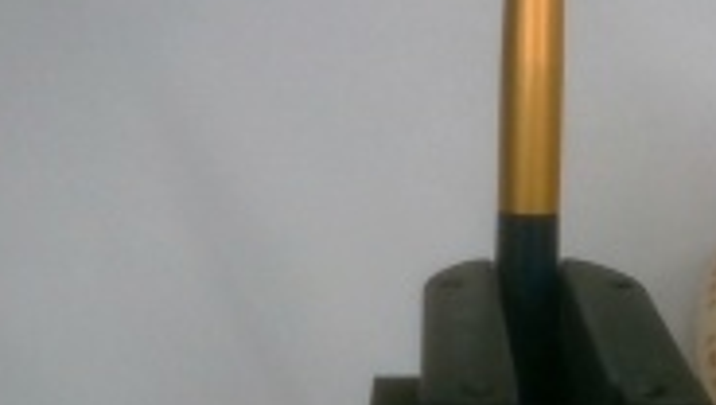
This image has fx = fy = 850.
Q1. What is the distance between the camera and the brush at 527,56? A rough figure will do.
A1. 9 centimetres

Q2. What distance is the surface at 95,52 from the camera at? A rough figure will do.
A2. 24 centimetres

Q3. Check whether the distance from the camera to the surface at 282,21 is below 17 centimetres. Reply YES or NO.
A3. NO

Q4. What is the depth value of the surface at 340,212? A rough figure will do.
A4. 22 centimetres

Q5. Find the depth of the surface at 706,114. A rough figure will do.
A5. 23 centimetres

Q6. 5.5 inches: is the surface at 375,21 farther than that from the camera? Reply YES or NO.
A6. YES

